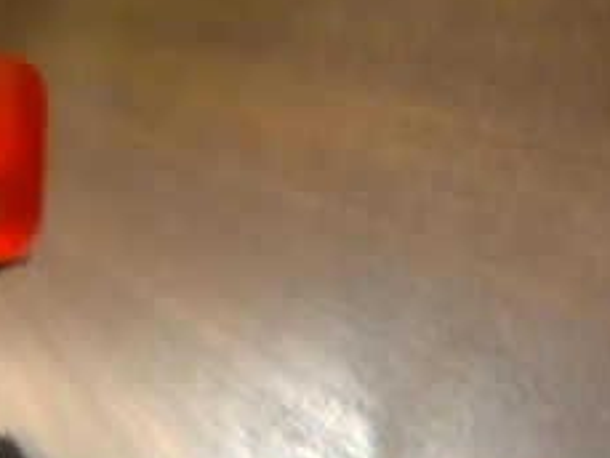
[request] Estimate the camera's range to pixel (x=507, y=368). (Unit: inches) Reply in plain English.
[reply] Close to 10.4 inches.
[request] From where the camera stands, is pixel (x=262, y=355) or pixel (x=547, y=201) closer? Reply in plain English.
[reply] The nearer one is pixel (x=547, y=201).
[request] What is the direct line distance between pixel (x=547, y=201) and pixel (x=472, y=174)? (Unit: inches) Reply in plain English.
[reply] I'd say 1.1 inches.
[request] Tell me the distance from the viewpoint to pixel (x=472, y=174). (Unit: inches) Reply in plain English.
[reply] Somewhere near 11.1 inches.
